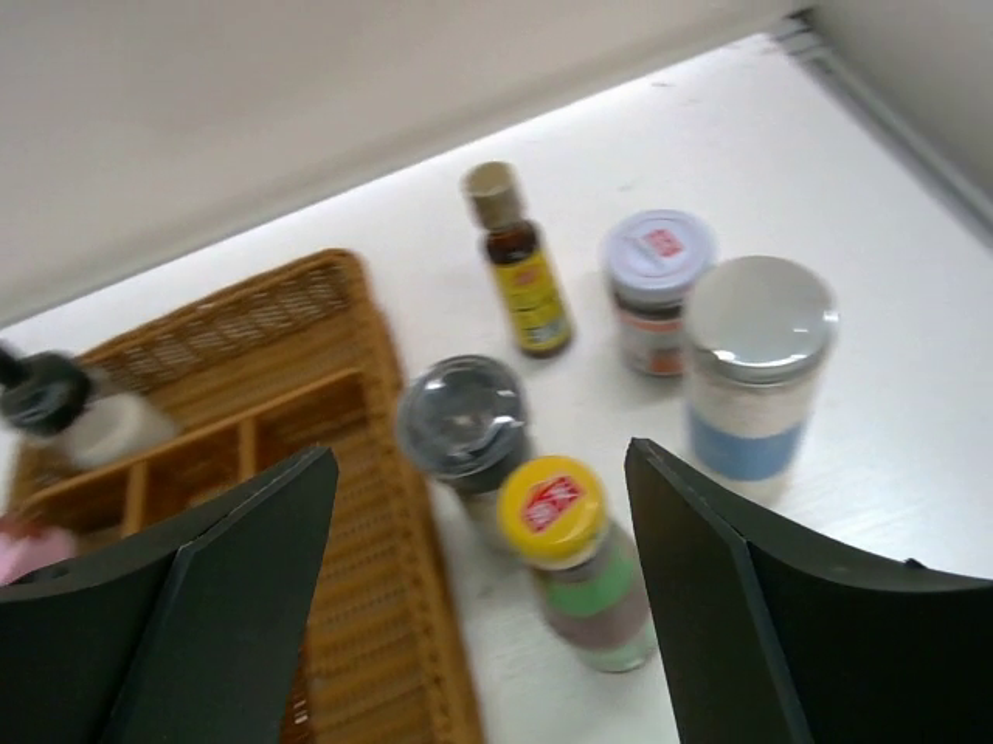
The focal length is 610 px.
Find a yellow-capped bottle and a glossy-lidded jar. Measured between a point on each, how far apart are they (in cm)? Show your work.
Yellow-capped bottle: at (522, 270), depth ≈ 36.6 cm
Glossy-lidded jar: at (660, 248), depth ≈ 34.6 cm
Gap across the image ≈ 7.8 cm
Depth gap = 36.6 - 34.6 = 2.0 cm
Total distance = sqrt(gap across the image^2 + depth gap^2) = sqrt(7.8^2 + 2.0^2) = 8.1 cm
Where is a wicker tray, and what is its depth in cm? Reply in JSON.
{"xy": [276, 365], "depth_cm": 49.6}
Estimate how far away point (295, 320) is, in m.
0.504
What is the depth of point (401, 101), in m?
0.588
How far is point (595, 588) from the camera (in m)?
0.204
